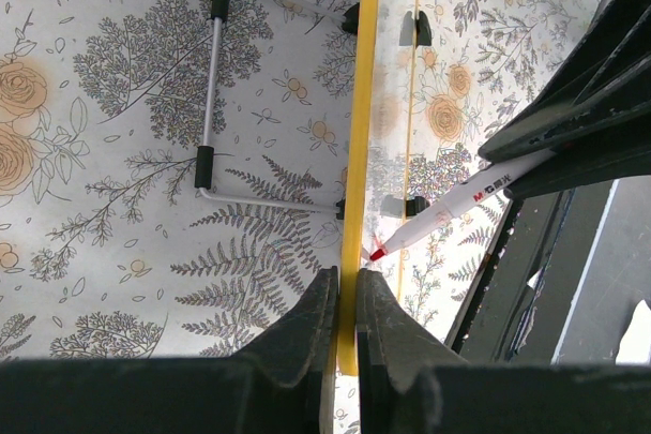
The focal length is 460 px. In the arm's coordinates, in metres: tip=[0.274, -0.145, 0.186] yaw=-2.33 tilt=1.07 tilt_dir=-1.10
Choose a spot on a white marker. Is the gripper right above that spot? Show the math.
White marker: pixel (469, 192)
Where the gripper would land: (216, 274)
Error right in the image ≈ 0.043 m
Error up in the image ≈ 0.031 m
Image right, in the arm's axes = (cos(yaw), sin(yaw)) = (cos(-2.33), sin(-2.33)) = (-0.688, -0.725)
Image up, in the arm's axes = (-sin(yaw), cos(yaw)) = (0.725, -0.688)
Move = error right * image right + error up * image up = 0.043 * (-0.688, -0.725) + 0.031 * (0.725, -0.688) = (-0.007, -0.053) m
Goal = tip + move = (0.274, -0.145) + (-0.007, -0.053) = (0.267, -0.198) m
Length of the move = sqrt((-0.007)^2 + (-0.053)^2) = 0.053 m
Lined up (within 0.02 m)? 0.053 >= 0.02, so no
